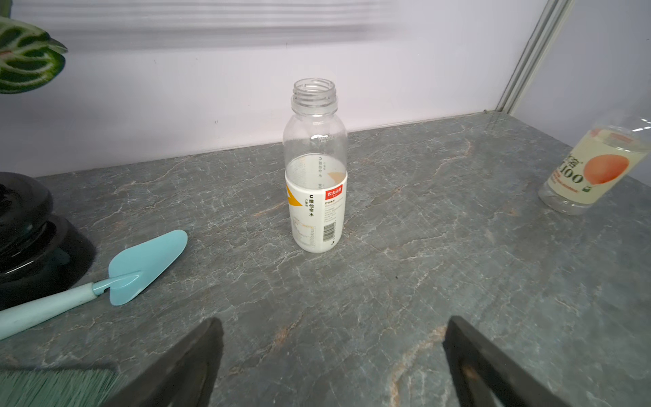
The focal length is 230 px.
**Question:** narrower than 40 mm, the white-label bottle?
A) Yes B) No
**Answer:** B

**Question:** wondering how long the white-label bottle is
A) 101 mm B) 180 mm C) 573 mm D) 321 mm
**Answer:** B

